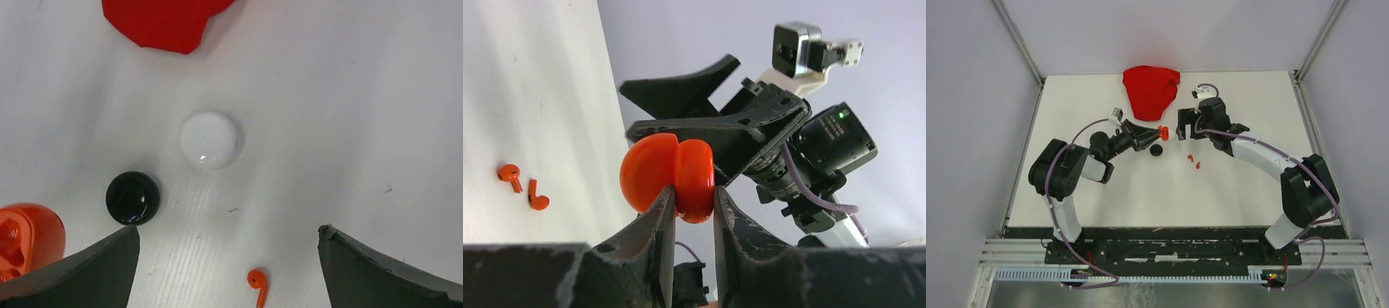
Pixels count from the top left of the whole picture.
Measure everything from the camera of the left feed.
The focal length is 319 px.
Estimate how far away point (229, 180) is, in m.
0.275
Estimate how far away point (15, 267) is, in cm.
13.8
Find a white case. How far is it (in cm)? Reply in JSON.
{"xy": [209, 140], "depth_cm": 26.0}
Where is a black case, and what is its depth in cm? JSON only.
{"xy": [133, 197], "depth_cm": 27.2}
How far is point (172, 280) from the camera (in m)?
0.282
